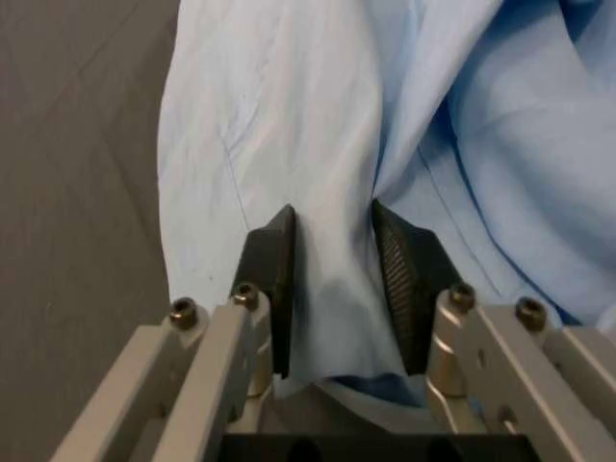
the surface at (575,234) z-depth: 12.0 centimetres
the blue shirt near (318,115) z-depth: 15.2 centimetres
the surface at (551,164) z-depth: 11.8 centimetres
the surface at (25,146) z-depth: 28.0 centimetres
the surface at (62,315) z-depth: 22.1 centimetres
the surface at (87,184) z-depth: 25.1 centimetres
